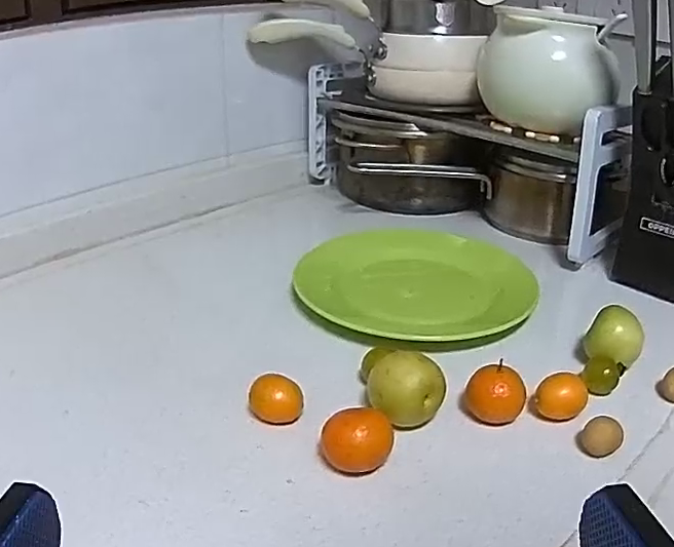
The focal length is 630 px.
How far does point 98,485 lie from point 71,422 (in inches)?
2.82

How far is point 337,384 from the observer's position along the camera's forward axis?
44.7 cm

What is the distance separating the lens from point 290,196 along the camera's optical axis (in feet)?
2.721

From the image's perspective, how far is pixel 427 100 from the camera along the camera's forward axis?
0.721 meters

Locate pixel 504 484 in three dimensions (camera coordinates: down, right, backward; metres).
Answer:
(0.125, 0.101, -0.351)

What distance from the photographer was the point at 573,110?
58.8cm

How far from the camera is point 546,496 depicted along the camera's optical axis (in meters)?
0.341

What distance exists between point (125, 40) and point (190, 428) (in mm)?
460

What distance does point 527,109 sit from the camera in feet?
1.995

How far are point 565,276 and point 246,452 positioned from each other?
0.393 m

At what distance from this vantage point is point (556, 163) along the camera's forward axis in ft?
2.126

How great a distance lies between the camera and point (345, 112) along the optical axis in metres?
0.786

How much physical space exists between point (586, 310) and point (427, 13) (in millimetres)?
396

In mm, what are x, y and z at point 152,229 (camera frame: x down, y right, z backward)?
(-54, -218, -725)

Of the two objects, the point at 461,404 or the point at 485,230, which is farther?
the point at 485,230

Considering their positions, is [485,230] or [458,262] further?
[485,230]

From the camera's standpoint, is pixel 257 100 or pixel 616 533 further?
pixel 257 100

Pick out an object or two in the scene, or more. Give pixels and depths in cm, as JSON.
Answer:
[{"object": "white tabletop", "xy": [122, 434], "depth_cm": 38.9}]
